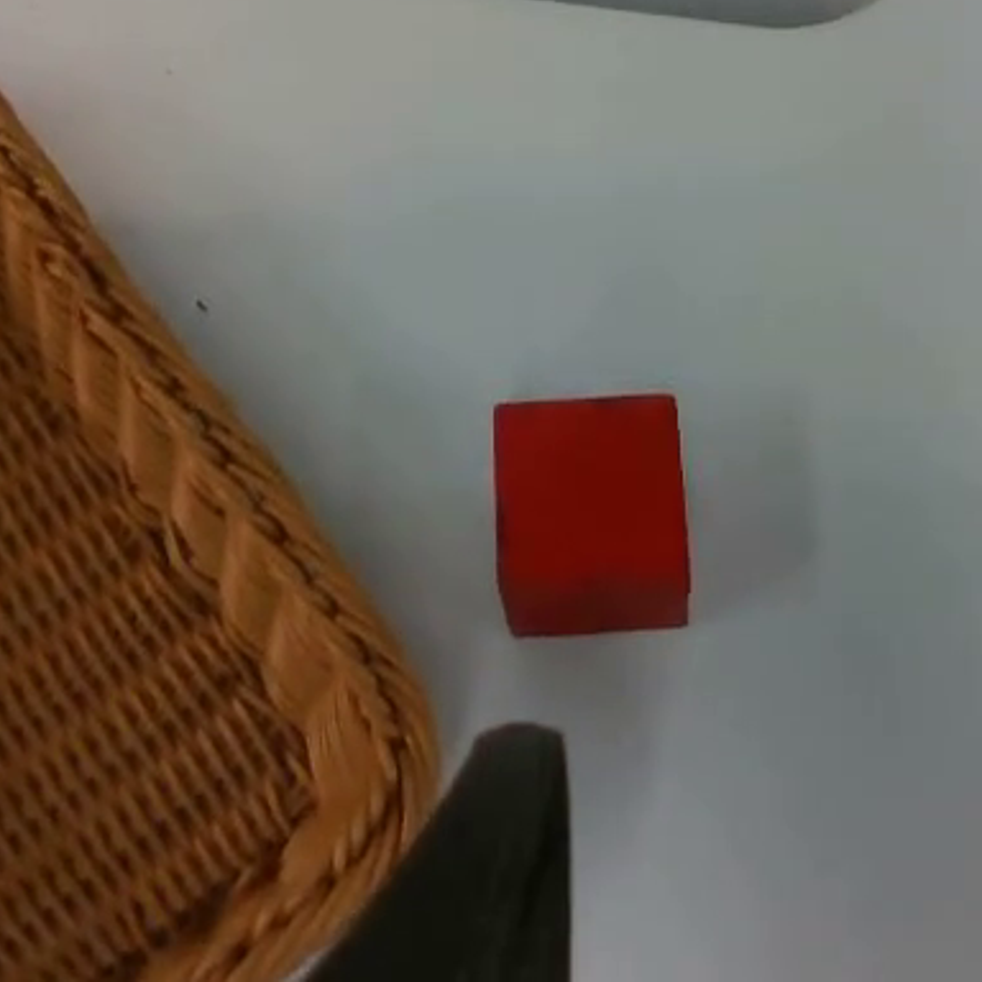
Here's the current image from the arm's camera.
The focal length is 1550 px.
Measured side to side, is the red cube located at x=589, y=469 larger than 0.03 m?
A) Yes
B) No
A) Yes
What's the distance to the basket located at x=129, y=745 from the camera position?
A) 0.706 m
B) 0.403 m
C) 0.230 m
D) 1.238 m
B) 0.403 m
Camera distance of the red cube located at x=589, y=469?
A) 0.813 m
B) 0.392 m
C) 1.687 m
B) 0.392 m
